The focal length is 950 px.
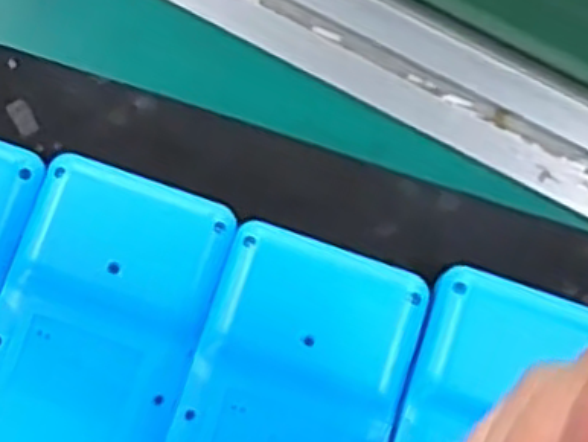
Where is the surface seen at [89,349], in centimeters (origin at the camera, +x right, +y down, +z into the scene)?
(-7.0, 4.4, 32.2)

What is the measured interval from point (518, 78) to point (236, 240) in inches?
5.39

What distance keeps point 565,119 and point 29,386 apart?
22.7 cm

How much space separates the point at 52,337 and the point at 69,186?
5.2 cm

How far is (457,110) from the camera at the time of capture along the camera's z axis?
0.384 meters

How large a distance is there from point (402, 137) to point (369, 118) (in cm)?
1.5

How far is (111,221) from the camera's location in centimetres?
32.4

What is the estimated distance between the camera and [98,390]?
1.053 ft

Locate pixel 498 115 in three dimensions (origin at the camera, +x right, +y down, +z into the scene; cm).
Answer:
(8.0, -4.3, 39.1)

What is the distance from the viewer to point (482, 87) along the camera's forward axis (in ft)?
1.276

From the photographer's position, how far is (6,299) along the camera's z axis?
0.322 m

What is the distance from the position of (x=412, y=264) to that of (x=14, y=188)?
0.147 m

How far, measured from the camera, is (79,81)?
35.3cm

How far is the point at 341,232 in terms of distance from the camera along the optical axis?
35.9 centimetres

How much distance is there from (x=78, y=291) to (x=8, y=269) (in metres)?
0.026

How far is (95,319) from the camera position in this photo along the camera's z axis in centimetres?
32.3

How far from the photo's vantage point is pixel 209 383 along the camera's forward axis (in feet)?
1.064

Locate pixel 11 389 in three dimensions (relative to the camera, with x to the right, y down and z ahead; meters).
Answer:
(-0.095, 0.057, 0.317)
